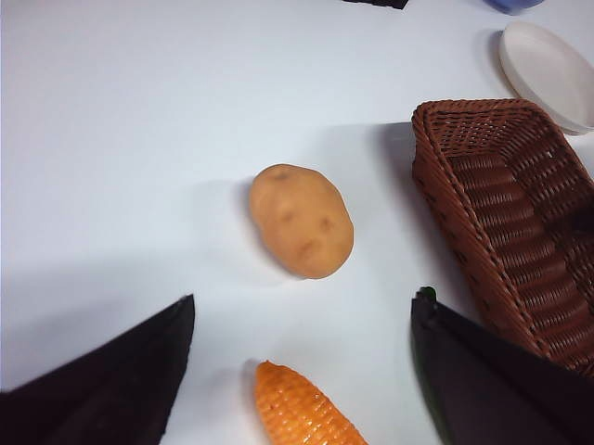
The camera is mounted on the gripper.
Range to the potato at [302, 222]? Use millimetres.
291
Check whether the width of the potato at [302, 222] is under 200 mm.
yes
